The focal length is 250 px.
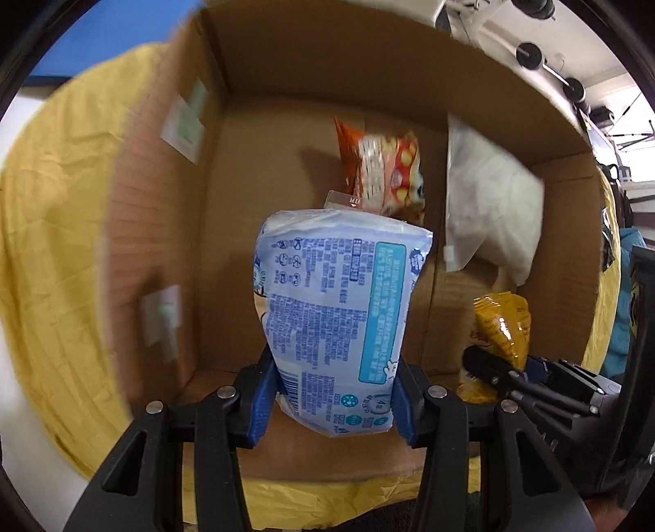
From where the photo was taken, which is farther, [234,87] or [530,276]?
[530,276]

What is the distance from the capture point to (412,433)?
63mm

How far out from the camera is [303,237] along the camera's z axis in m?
0.08

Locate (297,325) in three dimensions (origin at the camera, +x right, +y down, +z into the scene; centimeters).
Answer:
(-1.2, 1.9, 8.9)

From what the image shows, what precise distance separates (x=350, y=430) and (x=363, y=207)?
11.9 cm

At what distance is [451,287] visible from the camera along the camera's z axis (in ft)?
0.67

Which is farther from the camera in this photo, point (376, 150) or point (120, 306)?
point (376, 150)

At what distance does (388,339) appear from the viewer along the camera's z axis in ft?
0.28

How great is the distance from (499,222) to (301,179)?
148 mm

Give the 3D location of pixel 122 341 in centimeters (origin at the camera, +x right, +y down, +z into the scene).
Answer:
(-10.8, 3.4, 9.2)

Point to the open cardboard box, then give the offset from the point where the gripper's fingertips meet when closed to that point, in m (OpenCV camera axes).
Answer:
(286, 73), offset (-0.030, -0.173, -0.003)

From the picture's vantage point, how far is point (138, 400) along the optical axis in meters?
0.10

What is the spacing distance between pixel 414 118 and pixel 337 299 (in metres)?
0.17

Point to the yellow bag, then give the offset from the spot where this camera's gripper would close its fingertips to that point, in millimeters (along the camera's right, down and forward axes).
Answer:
(503, 323), offset (102, -7, -11)

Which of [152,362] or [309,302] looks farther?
[152,362]

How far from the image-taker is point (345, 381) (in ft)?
0.29

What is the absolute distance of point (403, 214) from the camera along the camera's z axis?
157 mm

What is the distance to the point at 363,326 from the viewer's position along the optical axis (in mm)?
87

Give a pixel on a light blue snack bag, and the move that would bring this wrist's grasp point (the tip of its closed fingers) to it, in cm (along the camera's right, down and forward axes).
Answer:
(336, 310), offset (0.2, -2.2, -4.4)

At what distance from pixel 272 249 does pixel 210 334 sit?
0.425 feet
